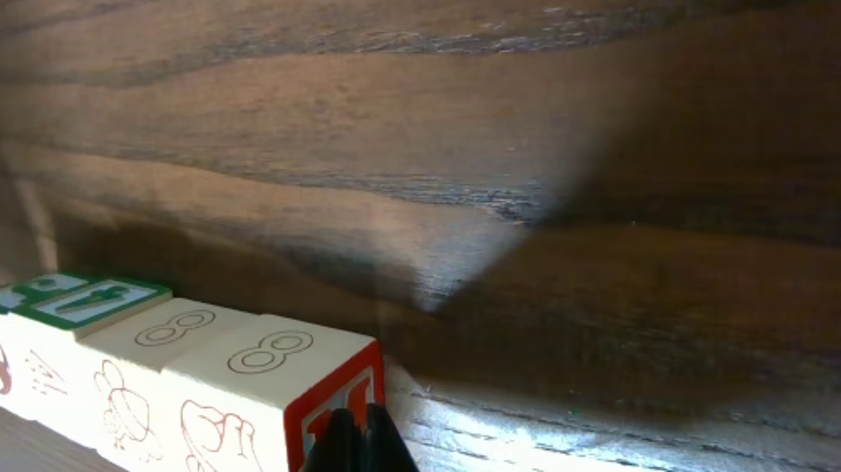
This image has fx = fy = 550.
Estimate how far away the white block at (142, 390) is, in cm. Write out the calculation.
Physical span ≈ 3.9 cm
Edges: (113, 461), (180, 300)
Apparent span = √((180 − 113)² + (461 − 300)²) = 174 px
Depth = focal length × physical span / apparent span = 550 × 3.9 / 174 = 12.3 cm
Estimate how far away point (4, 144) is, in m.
0.172
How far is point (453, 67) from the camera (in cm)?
8.6
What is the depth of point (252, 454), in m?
0.092
